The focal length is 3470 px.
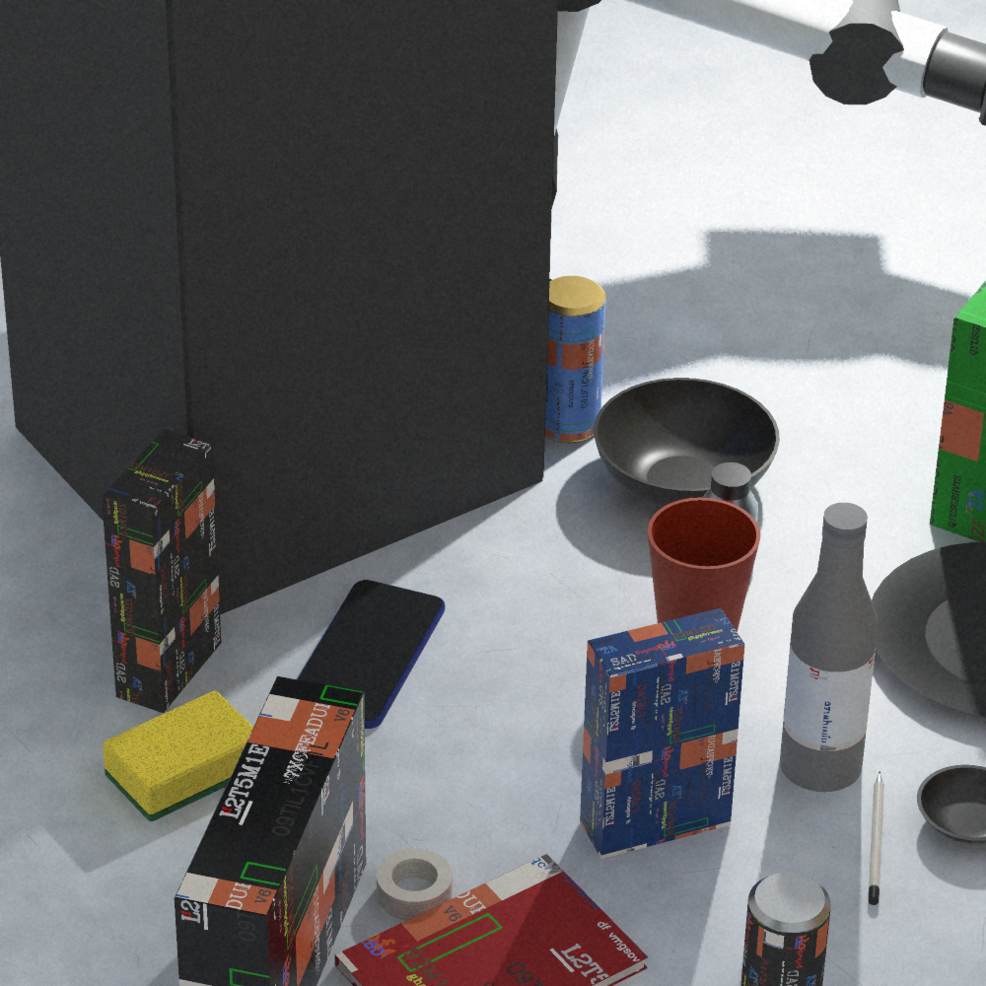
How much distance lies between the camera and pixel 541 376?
270.6cm

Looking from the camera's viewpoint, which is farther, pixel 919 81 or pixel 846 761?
pixel 919 81

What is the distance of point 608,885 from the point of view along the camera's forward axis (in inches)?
95.18

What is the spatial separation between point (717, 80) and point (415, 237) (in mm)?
783

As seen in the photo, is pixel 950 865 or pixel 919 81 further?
pixel 919 81

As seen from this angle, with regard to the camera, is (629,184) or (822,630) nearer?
(822,630)

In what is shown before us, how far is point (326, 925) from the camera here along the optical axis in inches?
92.03

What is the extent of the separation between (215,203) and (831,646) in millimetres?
528

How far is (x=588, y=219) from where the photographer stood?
3067mm

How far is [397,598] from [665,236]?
55.5 cm

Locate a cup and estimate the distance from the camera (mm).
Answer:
(701,557), 2625 mm

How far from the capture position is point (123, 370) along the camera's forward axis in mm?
2581

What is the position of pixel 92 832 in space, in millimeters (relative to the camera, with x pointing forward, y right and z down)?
(2452, -283, 240)

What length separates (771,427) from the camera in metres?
2.757

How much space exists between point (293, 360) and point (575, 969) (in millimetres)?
506

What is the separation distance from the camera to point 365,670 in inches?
101.51

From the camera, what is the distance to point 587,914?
2.380m

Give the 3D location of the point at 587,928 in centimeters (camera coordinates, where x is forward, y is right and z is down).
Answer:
(236.9, 6.4, 29.7)
